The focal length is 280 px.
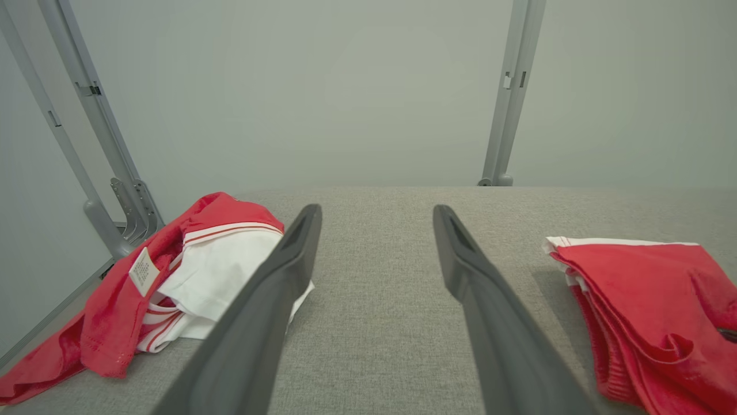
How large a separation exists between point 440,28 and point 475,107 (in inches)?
7.42

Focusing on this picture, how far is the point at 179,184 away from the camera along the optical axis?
0.791 metres

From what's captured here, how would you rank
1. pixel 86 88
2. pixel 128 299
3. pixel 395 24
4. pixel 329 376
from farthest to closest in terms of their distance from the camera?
pixel 86 88
pixel 395 24
pixel 128 299
pixel 329 376

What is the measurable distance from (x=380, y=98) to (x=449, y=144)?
0.678 ft

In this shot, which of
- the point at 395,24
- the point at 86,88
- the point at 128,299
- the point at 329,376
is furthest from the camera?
the point at 86,88

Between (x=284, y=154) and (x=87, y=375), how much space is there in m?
0.584

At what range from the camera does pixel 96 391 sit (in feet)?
0.632

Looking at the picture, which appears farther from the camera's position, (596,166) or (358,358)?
(596,166)

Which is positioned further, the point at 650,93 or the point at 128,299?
the point at 650,93

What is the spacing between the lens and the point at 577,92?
2.078 ft

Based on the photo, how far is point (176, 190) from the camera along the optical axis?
0.803 metres

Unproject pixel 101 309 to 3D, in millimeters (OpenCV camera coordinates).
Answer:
(-219, 91, 220)

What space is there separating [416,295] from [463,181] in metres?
0.555

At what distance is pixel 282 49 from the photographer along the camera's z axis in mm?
606

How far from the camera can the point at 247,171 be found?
75.8 cm

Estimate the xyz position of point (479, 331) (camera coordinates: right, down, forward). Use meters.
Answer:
(0.027, 0.033, 0.069)

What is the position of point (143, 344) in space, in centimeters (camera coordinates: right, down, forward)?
(-17.7, 11.4, 21.3)

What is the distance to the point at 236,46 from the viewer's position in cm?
60.7

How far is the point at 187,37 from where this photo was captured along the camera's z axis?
23.59 inches

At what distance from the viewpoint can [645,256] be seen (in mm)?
216

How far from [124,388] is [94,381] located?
0.031 meters

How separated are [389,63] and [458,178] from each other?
335 millimetres

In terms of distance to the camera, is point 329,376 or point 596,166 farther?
point 596,166
